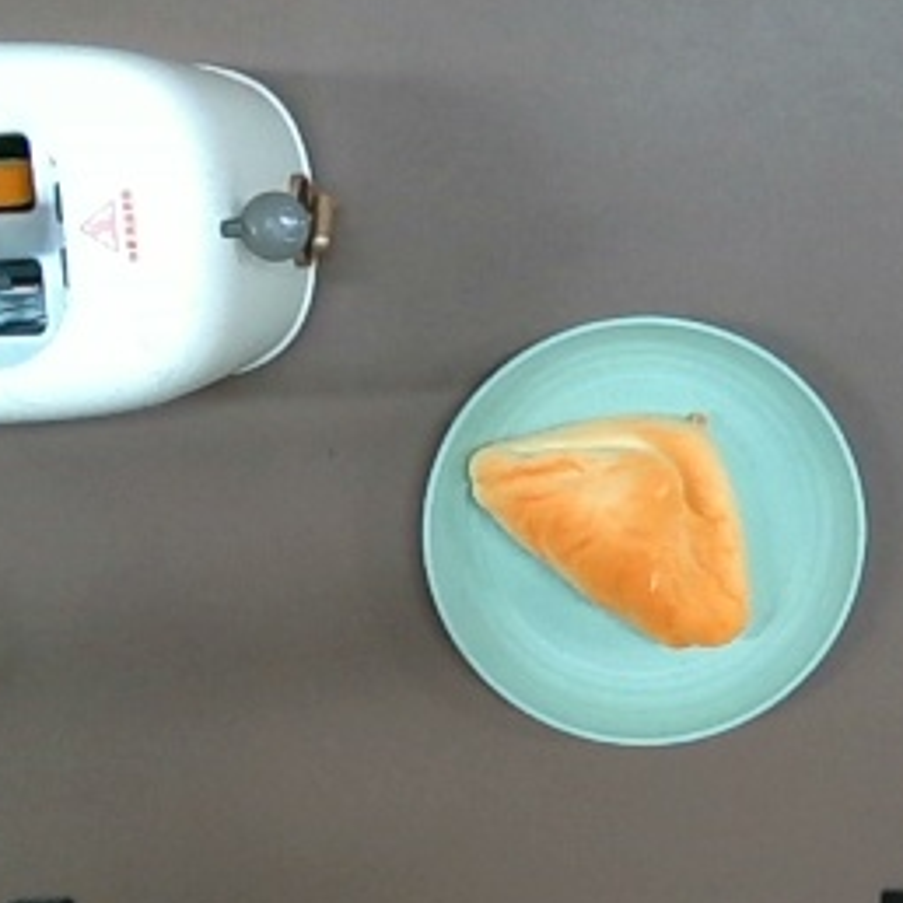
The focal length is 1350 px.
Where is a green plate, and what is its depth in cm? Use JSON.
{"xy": [544, 645], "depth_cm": 63.5}
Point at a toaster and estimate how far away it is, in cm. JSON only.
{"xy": [148, 278], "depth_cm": 45.3}
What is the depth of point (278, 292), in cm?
54.4
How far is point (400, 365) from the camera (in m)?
0.624
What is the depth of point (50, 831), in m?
0.668
